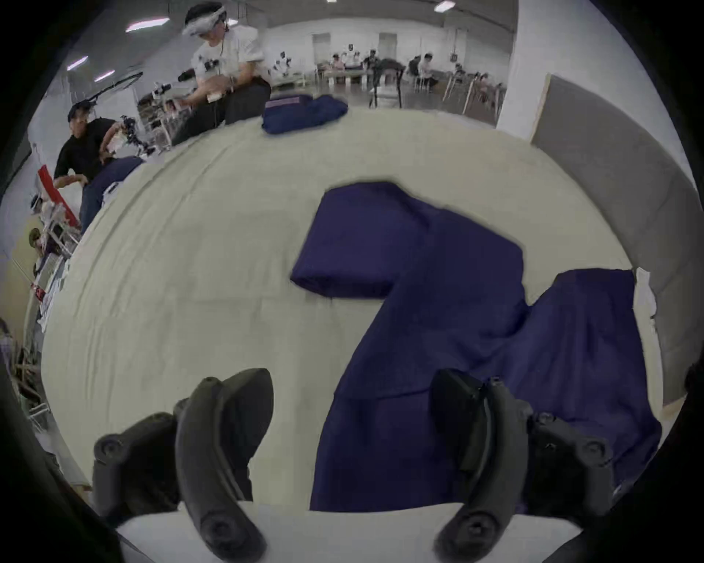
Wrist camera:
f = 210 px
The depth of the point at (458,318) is 13.3 centimeters.
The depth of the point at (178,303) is 17.7 centimeters.
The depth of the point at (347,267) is 16.4 centimeters.
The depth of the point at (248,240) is 21.9 centimeters.
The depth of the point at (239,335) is 16.1 centimeters.
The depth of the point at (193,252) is 21.5 centimeters.
